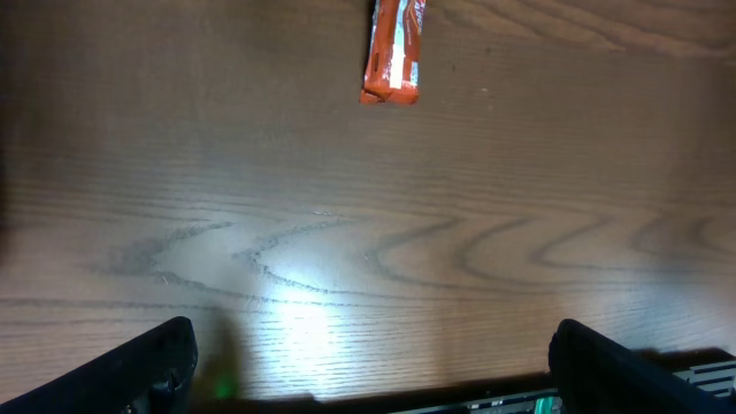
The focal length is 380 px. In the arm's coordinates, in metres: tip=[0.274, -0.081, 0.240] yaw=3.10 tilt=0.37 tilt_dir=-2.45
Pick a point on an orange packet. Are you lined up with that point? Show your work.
Orange packet: pixel (392, 69)
Where the gripper would land: (291, 187)
Error right in the image: about 0.083 m
Error up in the image: about 0.100 m
Image right, in the arm's axes = (cos(yaw), sin(yaw)) = (cos(3.10), sin(3.10)) = (-0.999, 0.042)
Image up, in the arm's axes = (-sin(yaw), cos(yaw)) = (-0.042, -0.999)
Move = error right * image right + error up * image up = 0.083 * (-0.999, 0.042) + 0.100 * (-0.042, -0.999) = (-0.087, -0.096) m
New position = tip + move = (0.274, -0.081) + (-0.087, -0.096) = (0.187, -0.177) m
Length of the move = sqrt((-0.087)^2 + (-0.096)^2) = 0.130 m
Lined up (within 0.02 m)? 0.130 >= 0.02, so no
